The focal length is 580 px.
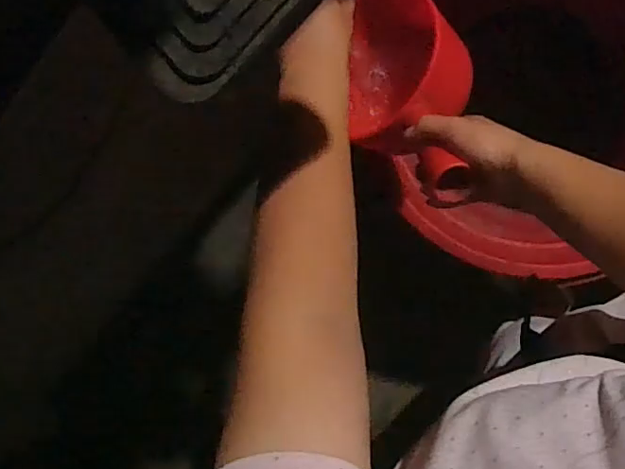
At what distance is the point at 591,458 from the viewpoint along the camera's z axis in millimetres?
238

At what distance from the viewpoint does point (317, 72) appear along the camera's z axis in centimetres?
41.0

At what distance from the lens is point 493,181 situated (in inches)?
16.65

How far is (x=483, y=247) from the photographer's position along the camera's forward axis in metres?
0.76

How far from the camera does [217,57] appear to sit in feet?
0.78

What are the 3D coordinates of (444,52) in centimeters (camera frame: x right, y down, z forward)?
(12.6, -17.4, 52.7)

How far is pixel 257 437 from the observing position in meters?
0.29

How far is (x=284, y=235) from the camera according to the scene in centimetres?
33.8

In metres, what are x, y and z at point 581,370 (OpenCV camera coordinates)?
(0.165, 0.093, 0.336)

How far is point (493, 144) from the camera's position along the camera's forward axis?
0.41 metres

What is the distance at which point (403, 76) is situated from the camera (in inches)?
24.24
